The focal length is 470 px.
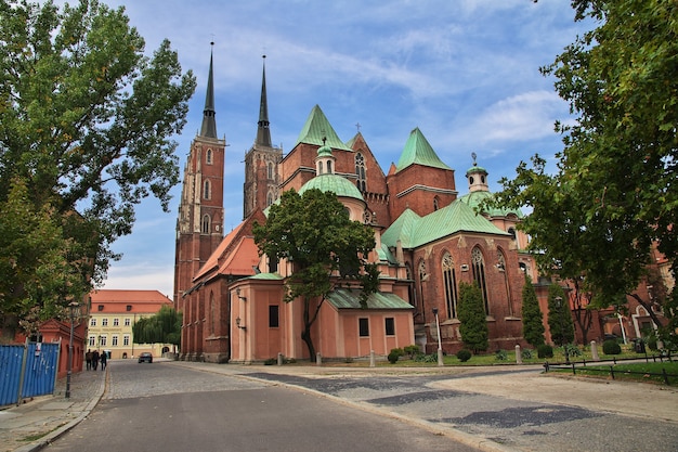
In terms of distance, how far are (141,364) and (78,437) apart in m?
41.4

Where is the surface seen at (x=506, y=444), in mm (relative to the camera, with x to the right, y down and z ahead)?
(2320, 3033, 6469)

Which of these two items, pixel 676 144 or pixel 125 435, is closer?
pixel 676 144

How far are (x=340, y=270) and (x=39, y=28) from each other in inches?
782

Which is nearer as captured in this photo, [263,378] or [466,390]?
[466,390]

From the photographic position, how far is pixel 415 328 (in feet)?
129

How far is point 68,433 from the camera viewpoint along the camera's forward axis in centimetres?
881

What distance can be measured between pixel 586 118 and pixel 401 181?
38951 millimetres

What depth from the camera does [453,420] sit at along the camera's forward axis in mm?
8570

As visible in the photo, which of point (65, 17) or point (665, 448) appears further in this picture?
point (65, 17)

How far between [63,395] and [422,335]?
2798cm

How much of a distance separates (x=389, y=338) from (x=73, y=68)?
23813mm

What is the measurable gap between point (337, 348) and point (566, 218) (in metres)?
23.1

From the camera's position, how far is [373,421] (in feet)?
29.0

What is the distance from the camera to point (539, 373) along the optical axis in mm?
17000

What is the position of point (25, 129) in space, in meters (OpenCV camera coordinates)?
(-9.95, -3.06, 14.80)

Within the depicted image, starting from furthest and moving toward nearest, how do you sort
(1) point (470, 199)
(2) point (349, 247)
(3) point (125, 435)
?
(1) point (470, 199), (2) point (349, 247), (3) point (125, 435)

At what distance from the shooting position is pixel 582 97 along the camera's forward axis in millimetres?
10406

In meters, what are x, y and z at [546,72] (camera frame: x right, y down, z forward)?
(4.96, -3.68, 11.16)

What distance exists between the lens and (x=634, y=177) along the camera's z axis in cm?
768

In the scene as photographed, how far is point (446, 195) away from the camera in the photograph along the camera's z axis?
161 feet

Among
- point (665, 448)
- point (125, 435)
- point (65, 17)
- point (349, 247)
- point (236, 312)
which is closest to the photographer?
point (665, 448)

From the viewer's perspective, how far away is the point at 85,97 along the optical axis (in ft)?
56.7
